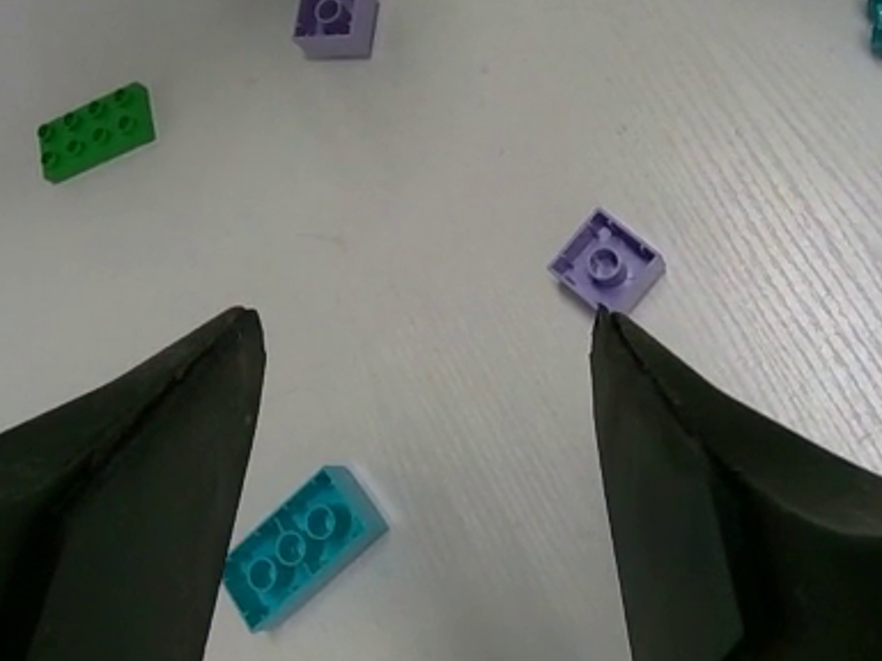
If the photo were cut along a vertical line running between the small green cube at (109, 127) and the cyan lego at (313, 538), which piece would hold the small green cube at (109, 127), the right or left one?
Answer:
Left
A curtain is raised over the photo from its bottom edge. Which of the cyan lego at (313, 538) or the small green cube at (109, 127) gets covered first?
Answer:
The cyan lego
